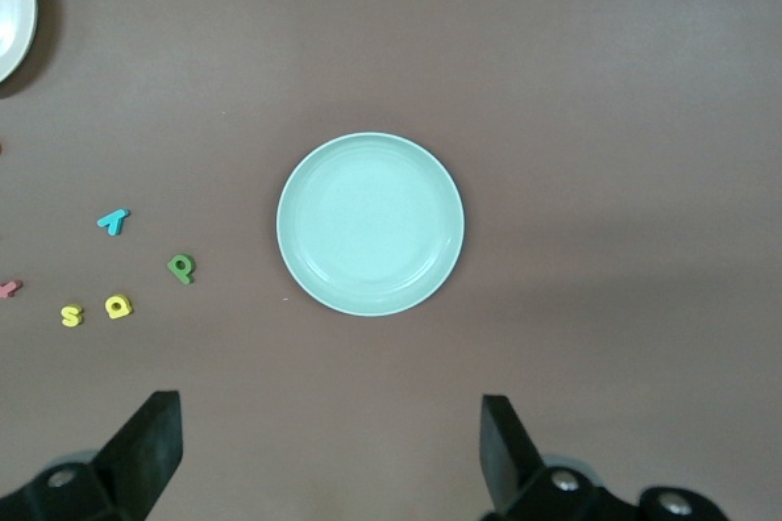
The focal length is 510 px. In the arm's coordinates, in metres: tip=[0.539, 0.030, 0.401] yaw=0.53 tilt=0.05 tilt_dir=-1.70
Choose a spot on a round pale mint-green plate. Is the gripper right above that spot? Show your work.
Round pale mint-green plate: pixel (370, 205)
Spot straight below the gripper: (367, 217)
Offset right in the image ≈ 0.003 m
Offset up in the image ≈ 0.012 m
Image right, in the arm's axes = (cos(yaw), sin(yaw)) = (cos(0.53), sin(0.53)) = (0.863, 0.506)
Image up, in the arm's axes = (-sin(yaw), cos(yaw)) = (-0.506, 0.863)
Move = offset right · image right + offset up · image up = 0.003 · (0.863, 0.506) + 0.012 · (-0.506, 0.863) = (-0.003, 0.012) m
Target = tip + move = (0.539, 0.030) + (-0.003, 0.012) = (0.536, 0.042) m
Distance to move = √((-0.003)² + 0.012²) = 0.012 m
Lined up (within 0.02 m)? 0.012 < 0.02, so yes
